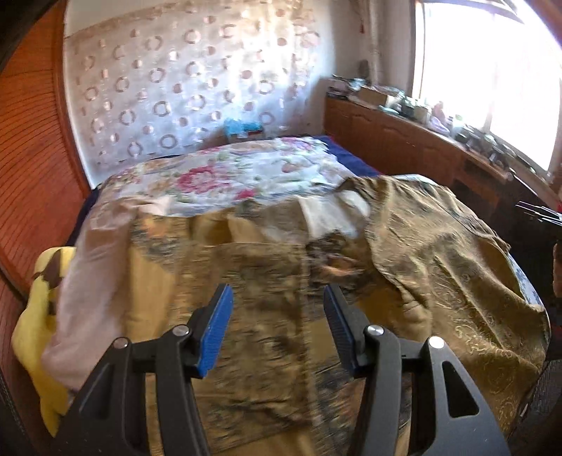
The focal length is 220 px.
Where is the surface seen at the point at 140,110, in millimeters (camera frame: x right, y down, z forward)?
(-1157, -1028, 1312)

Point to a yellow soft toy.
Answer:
(32, 330)

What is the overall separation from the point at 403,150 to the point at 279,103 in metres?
1.170

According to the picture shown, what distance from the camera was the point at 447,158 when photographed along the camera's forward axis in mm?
947

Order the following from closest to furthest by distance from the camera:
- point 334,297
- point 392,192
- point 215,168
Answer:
point 334,297 < point 392,192 < point 215,168

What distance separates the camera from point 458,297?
17.8cm

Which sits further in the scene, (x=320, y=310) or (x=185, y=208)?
(x=185, y=208)

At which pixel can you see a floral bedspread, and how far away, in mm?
(228, 175), 965 mm

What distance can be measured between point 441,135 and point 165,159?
173.6cm

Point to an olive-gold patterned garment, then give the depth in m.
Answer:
(422,253), 0.218 m

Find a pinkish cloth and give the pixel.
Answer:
(91, 281)

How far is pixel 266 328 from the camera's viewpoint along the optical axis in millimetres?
170

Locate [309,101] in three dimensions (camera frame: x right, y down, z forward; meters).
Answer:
(0.301, -1.293, 1.818)

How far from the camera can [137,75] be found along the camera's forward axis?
1.099 meters

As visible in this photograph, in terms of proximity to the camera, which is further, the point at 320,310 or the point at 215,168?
the point at 215,168

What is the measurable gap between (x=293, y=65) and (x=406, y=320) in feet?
6.899

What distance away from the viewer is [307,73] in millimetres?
1612

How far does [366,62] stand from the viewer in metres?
1.532

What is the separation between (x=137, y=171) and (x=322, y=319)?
4.082ft

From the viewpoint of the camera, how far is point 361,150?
1691 millimetres

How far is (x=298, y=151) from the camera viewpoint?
1182 mm
